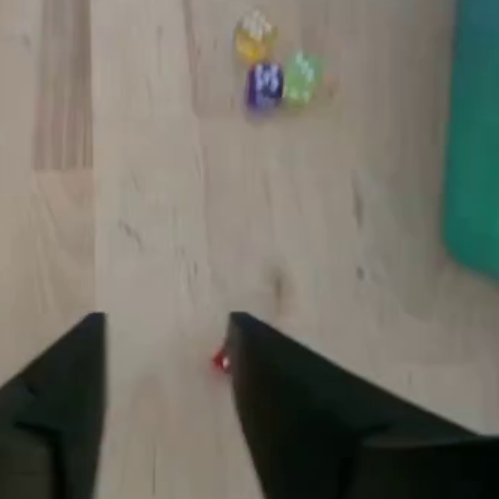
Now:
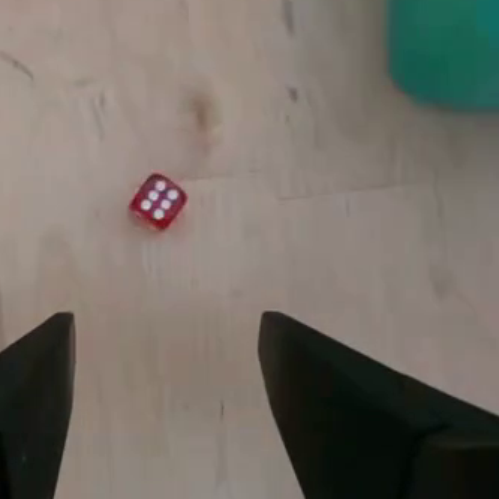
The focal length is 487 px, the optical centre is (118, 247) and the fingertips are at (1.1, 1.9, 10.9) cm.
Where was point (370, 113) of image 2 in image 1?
[433, 287]
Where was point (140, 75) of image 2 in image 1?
[228, 249]
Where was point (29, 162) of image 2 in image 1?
[132, 311]
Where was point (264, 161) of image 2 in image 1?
[333, 330]
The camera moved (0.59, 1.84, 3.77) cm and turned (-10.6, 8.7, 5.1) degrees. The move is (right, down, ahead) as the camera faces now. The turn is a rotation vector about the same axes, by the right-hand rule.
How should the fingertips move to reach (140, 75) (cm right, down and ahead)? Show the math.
In image 1: (228, 249)
Lens distortion: small
Without the rotation = (228, 249) rotated by (10.6, -8.7, -5.1) degrees = (149, 152)
Shift in y = 152 - 75 = 77 px
Pixels from centre = 152 - 247 = -95 px
Depth = (focal length * move down - pixels from centre * move ahead) / shift = (487 * 1.84 - (-95) * 3.77) / 77 = (896.08 - (-358.15)) / 77 = 1254.23 / 77 = 16.3 cm
Right of the camera = (x - centre x) * depth / focal length = (140 - 118) * 16.3 / 487 = 0.7 cm
Down from the camera = (y - centre y) * depth / focal length = (75 - 247) * 16.3 / 487 = -5.8 cm
From the fingertips = (right, down, depth) - fingertips = (0.7, -5.8, 16.3) - (1.1, 1.9, 10.9) = (-0.4, -7.7, 5.4) cm
Between the fingers? no
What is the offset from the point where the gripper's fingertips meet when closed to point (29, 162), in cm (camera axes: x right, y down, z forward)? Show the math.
In image 1: (132, 311)
Lens distortion: small
Without the rotation = (132, 311) rotated by (10.6, -8.7, -5.1) degrees = (59, 222)
Shift in y = 222 - 162 = 60 px
Pixels from centre = 222 - 247 = -25 px
Depth = (focal length * move down - pixels from centre * move ahead) / shift = (487 * 1.84 - (-25) * 3.77) / 60 = (896.08 - (-94.25)) / 60 = 990.33 / 60 = 16.5 cm
Right of the camera = (x - centre x) * depth / focal length = (29 - 118) * 16.5 / 487 = -3.0 cm
Down from the camera = (y - centre y) * depth / focal length = (162 - 247) * 16.5 / 487 = -2.9 cm
From the fingertips = (right, down, depth) - fingertips = (-3.0, -2.9, 16.5) - (1.1, 1.9, 10.9) = (-4.1, -4.8, 5.6) cm
Between the fingers? no
